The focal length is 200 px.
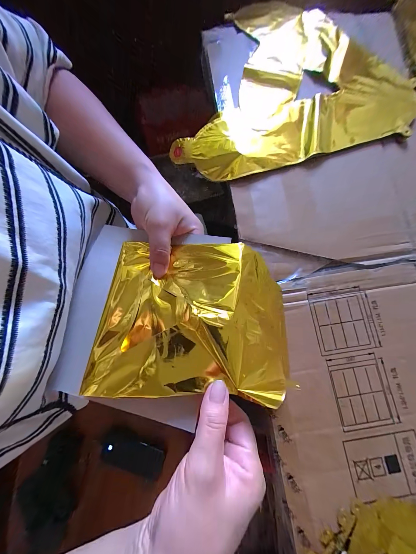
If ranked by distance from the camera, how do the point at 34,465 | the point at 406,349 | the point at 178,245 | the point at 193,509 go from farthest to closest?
1. the point at 34,465
2. the point at 406,349
3. the point at 178,245
4. the point at 193,509

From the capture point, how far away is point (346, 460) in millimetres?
235

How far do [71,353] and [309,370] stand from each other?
0.992 ft

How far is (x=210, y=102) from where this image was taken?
337mm

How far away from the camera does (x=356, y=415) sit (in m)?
0.243

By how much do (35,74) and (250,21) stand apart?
1.377 ft

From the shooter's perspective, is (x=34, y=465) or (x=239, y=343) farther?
(x=34, y=465)

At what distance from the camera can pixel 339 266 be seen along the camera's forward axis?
0.923 ft

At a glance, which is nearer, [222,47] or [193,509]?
[193,509]

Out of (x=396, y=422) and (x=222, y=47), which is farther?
(x=222, y=47)

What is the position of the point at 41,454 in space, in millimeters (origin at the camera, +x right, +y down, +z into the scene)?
(-415, 442, 492)

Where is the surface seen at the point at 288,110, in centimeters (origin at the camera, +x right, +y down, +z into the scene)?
(13.8, -28.7, 34.0)

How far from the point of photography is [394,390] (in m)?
0.250

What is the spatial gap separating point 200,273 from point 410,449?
1.079 feet

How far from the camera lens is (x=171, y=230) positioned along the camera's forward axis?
0.205 metres

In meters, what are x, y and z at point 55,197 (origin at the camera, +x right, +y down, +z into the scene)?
(-0.131, -0.068, 0.170)

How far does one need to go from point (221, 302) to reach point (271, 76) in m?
0.395

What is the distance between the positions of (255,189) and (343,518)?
0.418 meters

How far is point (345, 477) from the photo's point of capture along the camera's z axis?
9.08 inches

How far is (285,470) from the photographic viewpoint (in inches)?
9.19

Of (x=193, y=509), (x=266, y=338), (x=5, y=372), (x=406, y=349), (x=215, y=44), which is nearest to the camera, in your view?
(x=193, y=509)

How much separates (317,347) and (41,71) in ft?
1.417

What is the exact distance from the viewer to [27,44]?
0.589ft
